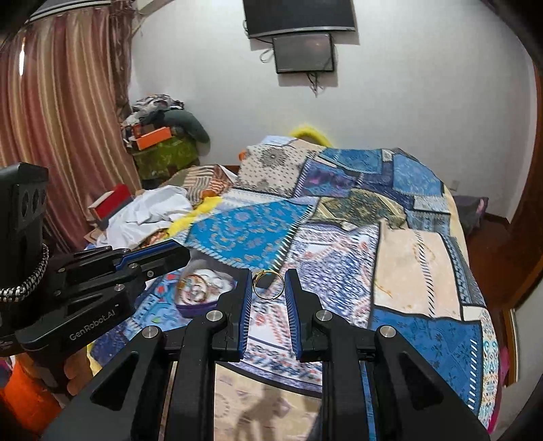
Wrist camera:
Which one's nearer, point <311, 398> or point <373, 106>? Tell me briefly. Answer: Point <311, 398> is in front.
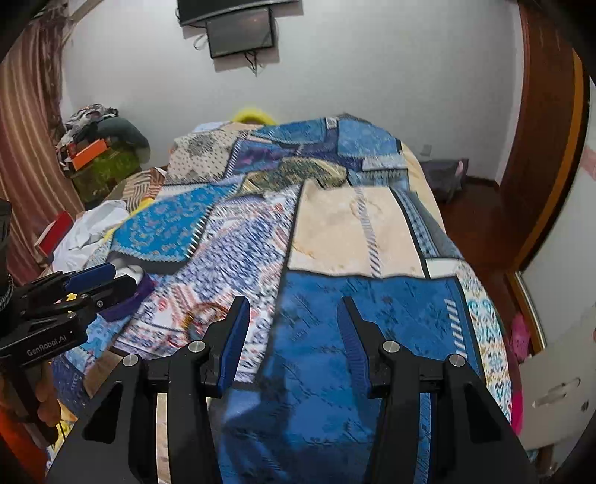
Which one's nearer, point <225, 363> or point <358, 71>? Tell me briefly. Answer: Point <225, 363> is in front.
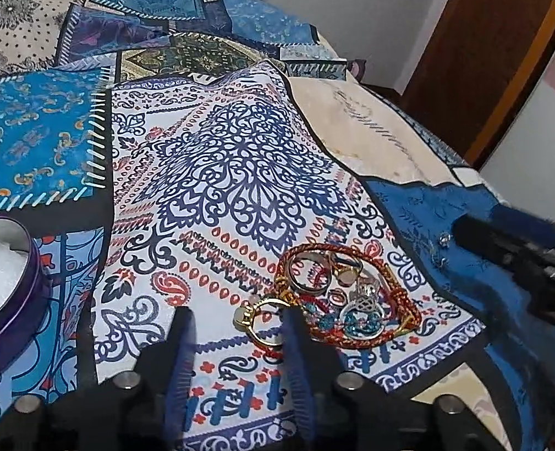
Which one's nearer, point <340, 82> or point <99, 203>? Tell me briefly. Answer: Point <99, 203> is in front.
